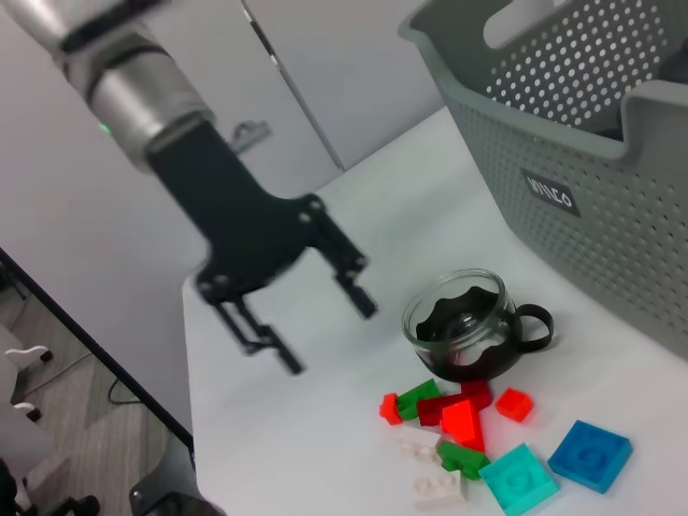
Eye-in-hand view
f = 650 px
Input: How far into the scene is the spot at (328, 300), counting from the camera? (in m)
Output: 0.615
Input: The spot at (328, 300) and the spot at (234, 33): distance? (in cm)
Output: 33.3
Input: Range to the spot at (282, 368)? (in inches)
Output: 22.6
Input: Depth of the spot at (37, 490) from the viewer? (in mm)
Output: 2116
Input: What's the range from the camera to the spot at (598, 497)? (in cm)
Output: 34.2
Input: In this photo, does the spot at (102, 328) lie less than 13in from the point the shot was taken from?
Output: no
